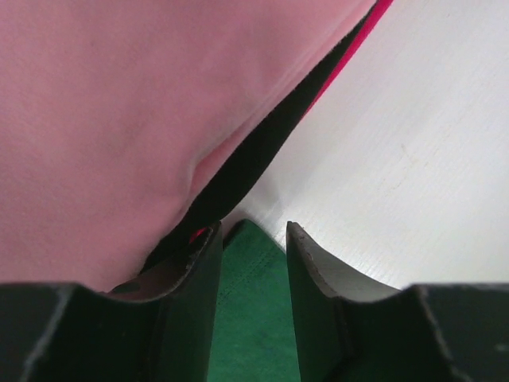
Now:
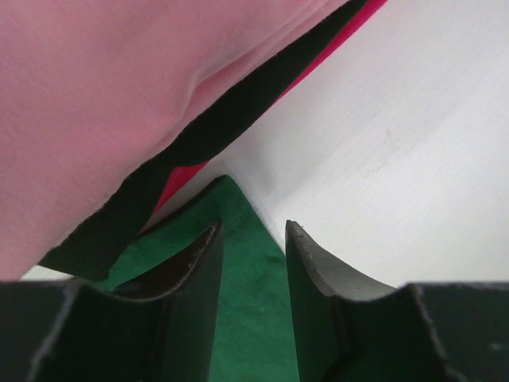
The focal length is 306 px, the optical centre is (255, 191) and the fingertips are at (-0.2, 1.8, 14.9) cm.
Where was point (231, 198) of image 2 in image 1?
[254, 240]
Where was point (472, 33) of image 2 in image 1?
[476, 33]
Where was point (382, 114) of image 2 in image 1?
[394, 130]
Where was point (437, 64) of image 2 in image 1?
[443, 71]
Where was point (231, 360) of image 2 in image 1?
out of view
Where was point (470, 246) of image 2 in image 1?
out of view
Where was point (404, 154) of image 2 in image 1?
[424, 166]
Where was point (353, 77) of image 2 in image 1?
[356, 101]
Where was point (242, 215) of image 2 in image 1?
[267, 254]
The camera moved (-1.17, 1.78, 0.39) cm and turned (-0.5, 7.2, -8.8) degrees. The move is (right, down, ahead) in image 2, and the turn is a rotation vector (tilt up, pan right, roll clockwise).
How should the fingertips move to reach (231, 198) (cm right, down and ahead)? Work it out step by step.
Same point in image 1: (254, 240)
Lens distortion: small
Without the rotation = (254, 240) rotated by (0.5, -7.2, 8.8) degrees = (208, 234)
Shift in y = 234 - 198 = 36 px
Pixels from centre = 234 - 191 = 43 px
Depth = (focal length * move down - pixels from centre * move ahead) / shift = (306 * 1.78 - 43 * 0.39) / 36 = (544.68 - 16.77) / 36 = 527.91 / 36 = 14.7 cm
Right of the camera = (x - centre x) * depth / focal length = (231 - 255) * 14.7 / 306 = -1.2 cm
Down from the camera = (y - centre y) * depth / focal length = (198 - 191) * 14.7 / 306 = 0.3 cm
Offset = (right, down, depth) - fingertips = (-1.2, 0.3, 14.7) - (-0.2, 1.8, 14.9) = (-1.0, -1.5, -0.2) cm
Would closing now pinch that exact spot? maybe
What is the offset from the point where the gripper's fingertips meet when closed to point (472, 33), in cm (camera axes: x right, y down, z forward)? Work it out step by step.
Same point in image 1: (476, 33)
Lens distortion: small
Without the rotation = (476, 33) rotated by (0.5, -7.2, 8.8) degrees = (442, 73)
Shift in y = 73 - 33 = 40 px
Pixels from centre = 73 - 191 = -118 px
Depth = (focal length * move down - pixels from centre * move ahead) / shift = (306 * 1.78 - (-118) * 0.39) / 40 = (544.68 - (-46.02)) / 40 = 590.7 / 40 = 14.8 cm
Right of the camera ~ 10.7 cm
Down from the camera ~ -7.7 cm
Offset = (right, down, depth) - fingertips = (10.7, -7.7, 14.8) - (-0.2, 1.8, 14.9) = (10.9, -9.5, -0.1) cm
Would closing now pinch that exact spot? no
